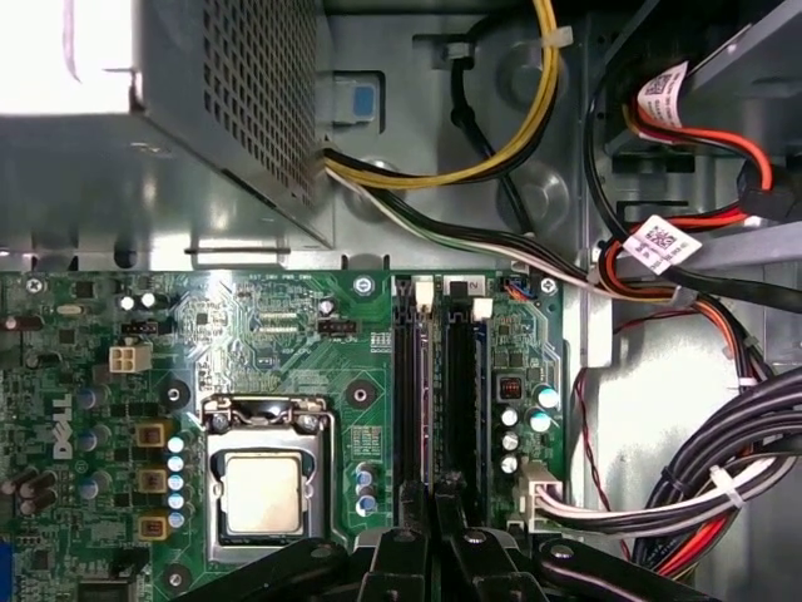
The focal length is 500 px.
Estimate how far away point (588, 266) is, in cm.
20.2
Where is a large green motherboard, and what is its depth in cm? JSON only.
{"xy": [198, 420], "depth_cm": 19.8}
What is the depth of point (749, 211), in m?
0.123
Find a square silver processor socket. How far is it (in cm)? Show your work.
Pixel: (263, 502)
Endpoints: (263, 453), (263, 534)
Size in the image = 534 - 453 = 81 px
Actual size ~ 3.2 cm
Depth = focal length * actual size / size in the image = 500 * 3.2 / 81 = 19.8 cm
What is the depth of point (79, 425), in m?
0.200
